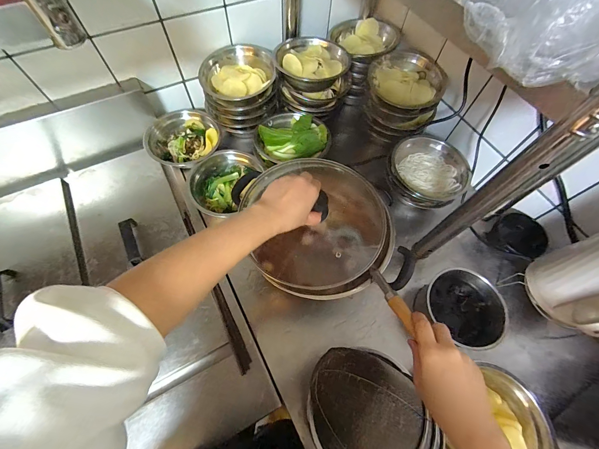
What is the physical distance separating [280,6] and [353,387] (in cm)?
84.5

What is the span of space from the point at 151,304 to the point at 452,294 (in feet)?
1.853

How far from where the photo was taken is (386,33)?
0.750 metres

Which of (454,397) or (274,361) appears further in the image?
(274,361)

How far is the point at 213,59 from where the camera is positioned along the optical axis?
68.5cm

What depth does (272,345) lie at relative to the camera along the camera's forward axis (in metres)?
0.561

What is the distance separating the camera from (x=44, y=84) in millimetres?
636

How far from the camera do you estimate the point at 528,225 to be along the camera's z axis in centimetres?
66.7

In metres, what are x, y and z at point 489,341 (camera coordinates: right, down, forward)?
(0.357, 0.220, 0.514)

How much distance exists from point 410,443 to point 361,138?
69.6 cm

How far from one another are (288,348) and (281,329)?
4.1 cm

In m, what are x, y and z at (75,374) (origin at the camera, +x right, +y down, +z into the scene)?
(-0.139, 0.093, 0.170)

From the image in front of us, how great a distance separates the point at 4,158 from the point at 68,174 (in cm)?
36.8

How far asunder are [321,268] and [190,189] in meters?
0.387

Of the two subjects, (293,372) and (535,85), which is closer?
(535,85)

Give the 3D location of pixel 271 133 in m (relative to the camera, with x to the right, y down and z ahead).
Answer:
(-0.072, -0.240, 0.719)

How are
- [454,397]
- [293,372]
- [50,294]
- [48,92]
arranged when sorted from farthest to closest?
1. [48,92]
2. [293,372]
3. [454,397]
4. [50,294]

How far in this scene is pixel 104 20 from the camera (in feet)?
1.828

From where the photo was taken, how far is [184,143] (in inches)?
29.05

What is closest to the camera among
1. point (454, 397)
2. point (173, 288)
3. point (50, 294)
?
point (50, 294)

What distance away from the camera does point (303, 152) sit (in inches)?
27.47

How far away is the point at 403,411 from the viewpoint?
365 millimetres

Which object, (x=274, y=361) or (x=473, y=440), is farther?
(x=274, y=361)
